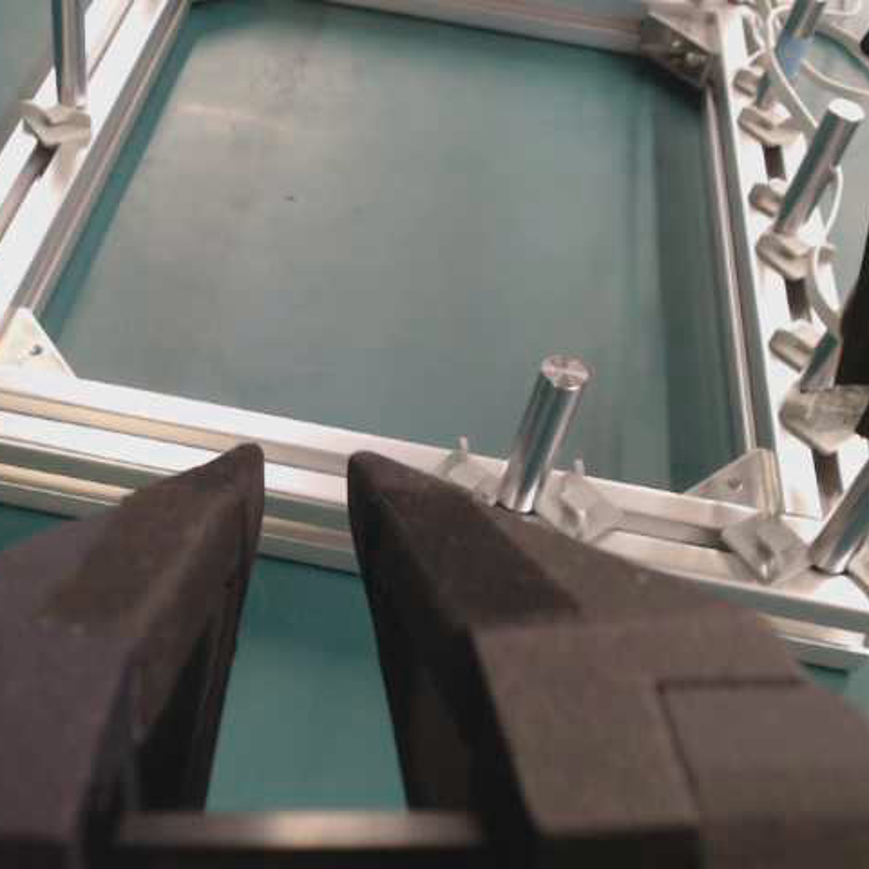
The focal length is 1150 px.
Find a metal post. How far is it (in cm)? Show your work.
Pixel: (842, 118)
Edges: (786, 232), (851, 102)
Size in pixels = sqrt((851 - 786)^2 + (232 - 102)^2) = 145 px
Physical size ≈ 4.8 cm
Distance from the camera = focal length * physical size / size in pixels = 1150 * 4.8 / 145 = 38.1 cm
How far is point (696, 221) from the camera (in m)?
0.474
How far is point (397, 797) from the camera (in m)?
0.292
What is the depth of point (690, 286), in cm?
44.4
